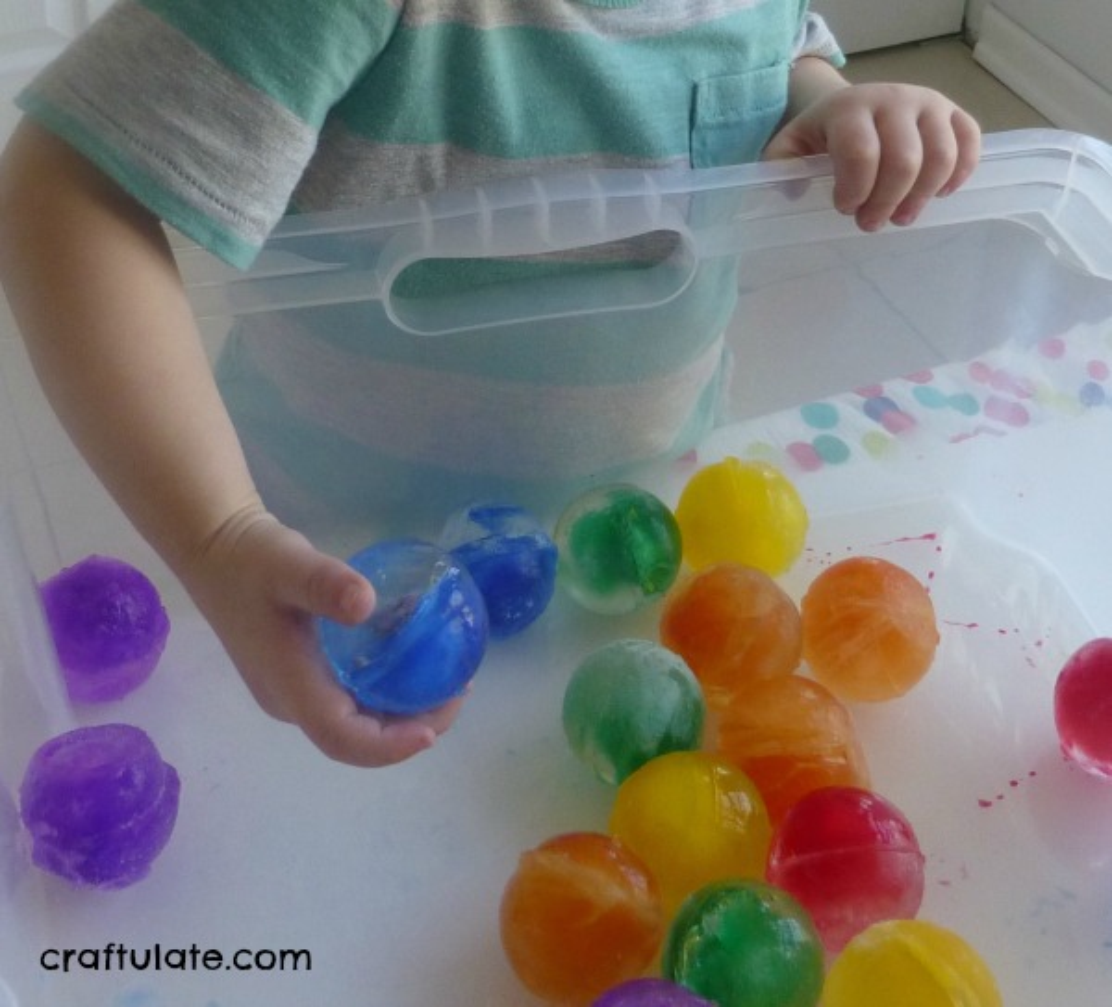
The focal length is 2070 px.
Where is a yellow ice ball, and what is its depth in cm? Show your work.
Location: (742, 516)
Opposite edges: (677, 505), (807, 527)
Size in the image = √((807 − 677)² + (527 − 505)²) = 132 px
Physical size ≈ 4.6 cm
Distance from the camera = focal length × physical size ÷ size in the image = 2070 × 4.6 ÷ 132 = 72.1 cm
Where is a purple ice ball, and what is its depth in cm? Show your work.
Location: (99, 805)
Opposite edges: (78, 885), (119, 724)
Size in the image = √((119 − 78)² + (885 − 724)²) = 166 px
Physical size ≈ 4.9 cm
Distance from the camera = focal length × physical size ÷ size in the image = 2070 × 4.9 ÷ 166 = 61.1 cm
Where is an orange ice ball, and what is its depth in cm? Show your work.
Location: (792, 740)
Opposite edges: (721, 711), (868, 776)
Size in the image = √((868 − 721)² + (776 − 711)²) = 161 px
Physical size ≈ 5.0 cm
Distance from the camera = focal length × physical size ÷ size in the image = 2070 × 5.0 ÷ 161 = 64.3 cm
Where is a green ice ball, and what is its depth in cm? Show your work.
Location: (631, 707)
Opposite edges: (568, 739), (694, 675)
Size in the image = √((694 − 568)² + (739 − 675)²) = 141 px
Physical size ≈ 4.4 cm
Distance from the camera = focal length × physical size ÷ size in the image = 2070 × 4.4 ÷ 141 = 64.6 cm
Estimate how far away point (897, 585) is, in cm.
68.0
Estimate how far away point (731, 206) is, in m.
0.67
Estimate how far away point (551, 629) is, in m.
0.72
